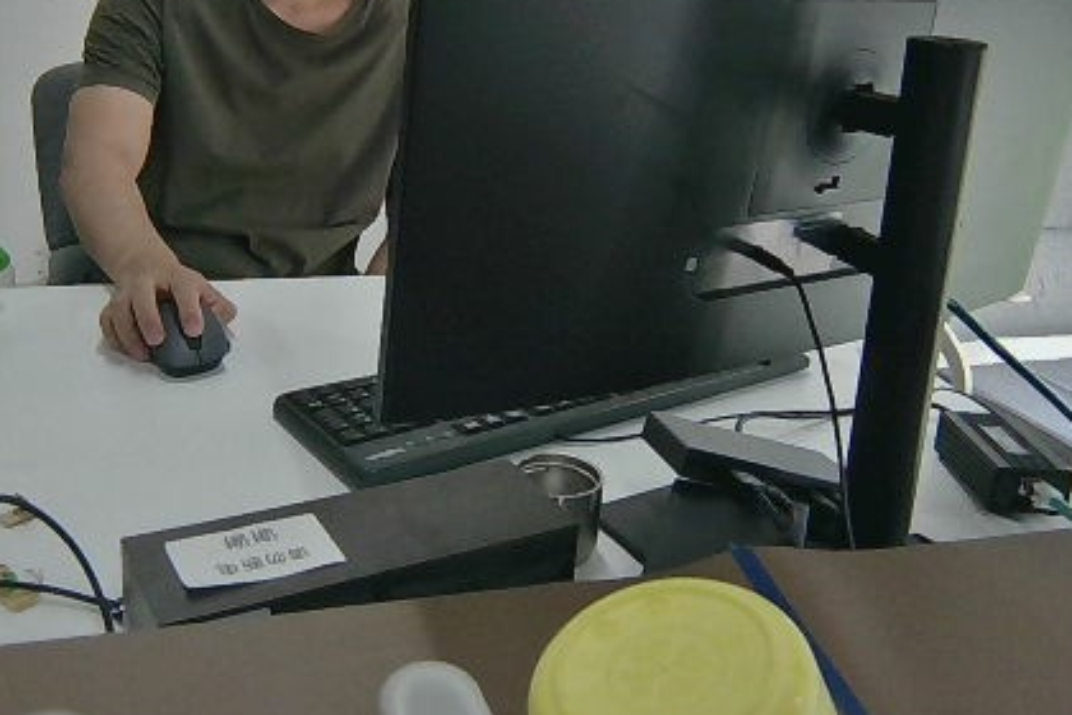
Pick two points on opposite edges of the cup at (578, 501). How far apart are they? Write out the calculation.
Actual size ≈ 5.8 cm
Endpoints: (551, 453), (596, 533)
Size in the image = √((596 - 551)² + (533 - 453)²) = 92 px
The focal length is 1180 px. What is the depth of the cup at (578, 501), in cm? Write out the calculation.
Distance from the camera = focal length · actual size / size in the image = 1180 · 5.8 / 92 = 74.4 cm
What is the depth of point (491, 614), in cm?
49.8
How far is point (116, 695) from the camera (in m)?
0.436
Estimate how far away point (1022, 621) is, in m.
0.516
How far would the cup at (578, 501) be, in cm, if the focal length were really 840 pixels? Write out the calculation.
Distance from the camera = focal length · actual size / size in the image = 840 · 5.8 / 92 = 53.0 cm
